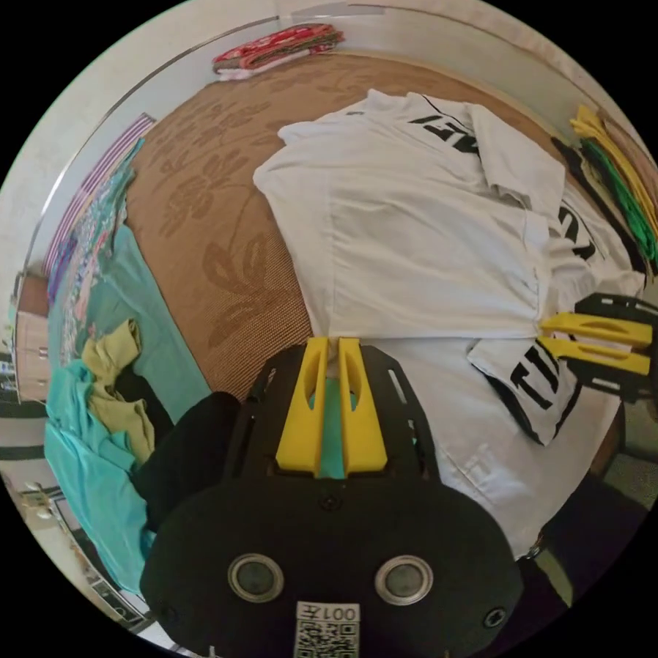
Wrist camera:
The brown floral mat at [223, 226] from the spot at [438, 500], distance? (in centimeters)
37.0 centimetres
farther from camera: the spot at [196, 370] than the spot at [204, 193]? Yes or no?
no
